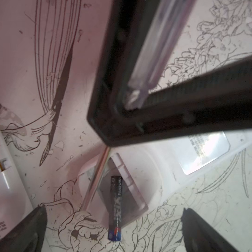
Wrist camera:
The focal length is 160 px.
Please give the three-axis offset from the jaws to the remote control near (156, 178). 35 mm to the right, 0 mm up and 31 mm forward
How far left or right of the fingertips is the black battery near (115, 208)? 3 mm to the right
how far ahead along the gripper direction is the black battery near (115, 208) 21 mm
